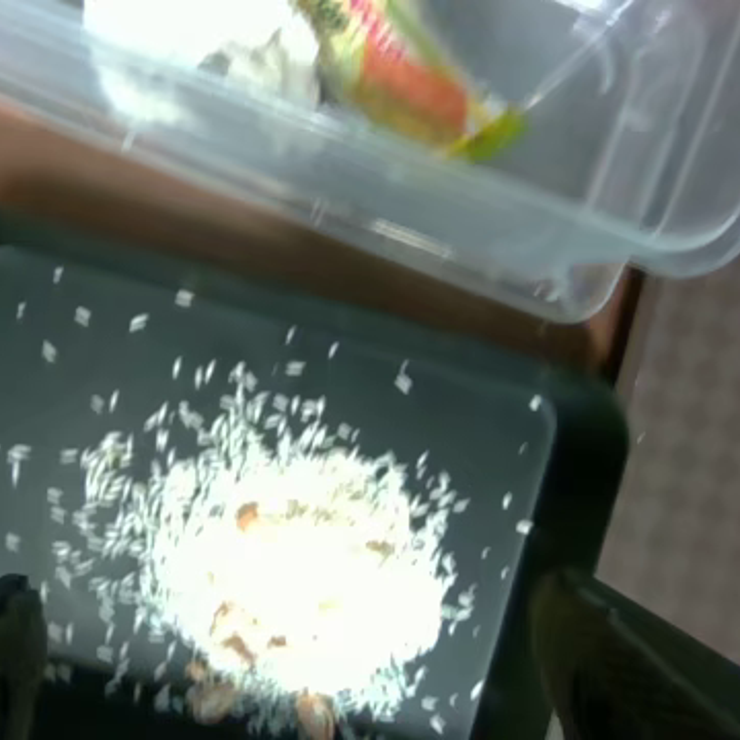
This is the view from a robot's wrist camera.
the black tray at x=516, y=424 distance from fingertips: 0.205 meters
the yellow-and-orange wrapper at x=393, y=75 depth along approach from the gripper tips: 0.212 meters
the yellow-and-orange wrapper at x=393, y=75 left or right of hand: right
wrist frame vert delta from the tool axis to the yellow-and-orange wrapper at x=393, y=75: up by 0.062 meters
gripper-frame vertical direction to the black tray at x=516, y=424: down
